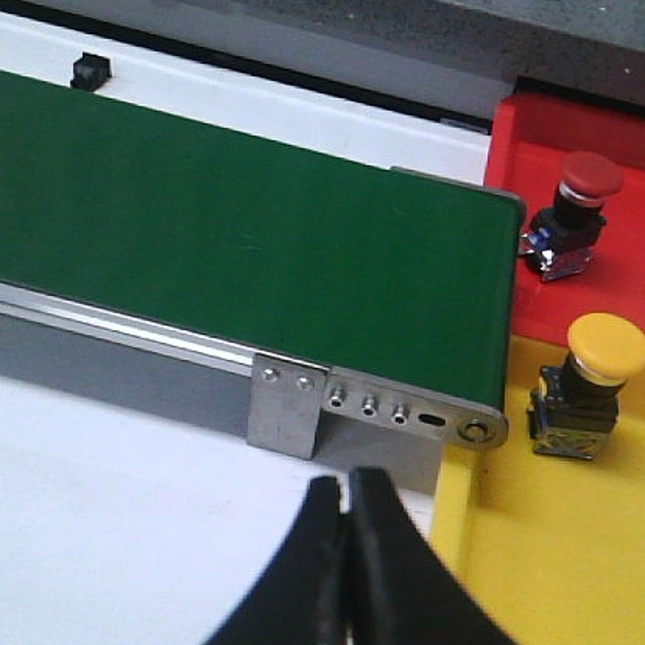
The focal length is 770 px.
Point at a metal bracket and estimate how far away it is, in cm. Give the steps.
Pixel: (289, 387)
Edges: (252, 400), (319, 412)
Size in the image = sqrt((319 - 252)^2 + (412 - 400)^2) = 68 px
Actual size ≈ 3.2 cm
Depth = focal length * actual size / size in the image = 770 * 3.2 / 68 = 36.2 cm
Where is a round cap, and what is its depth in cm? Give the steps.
Pixel: (609, 348)
Edges: (579, 316), (636, 373)
Size in the image = sqrt((636 - 579)^2 + (373 - 316)^2) = 81 px
Actual size ≈ 3.7 cm
Depth = focal length * actual size / size in the image = 770 * 3.7 / 81 = 35.2 cm
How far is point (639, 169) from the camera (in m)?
0.584
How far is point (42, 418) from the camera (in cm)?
37.4
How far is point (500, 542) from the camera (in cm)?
35.9
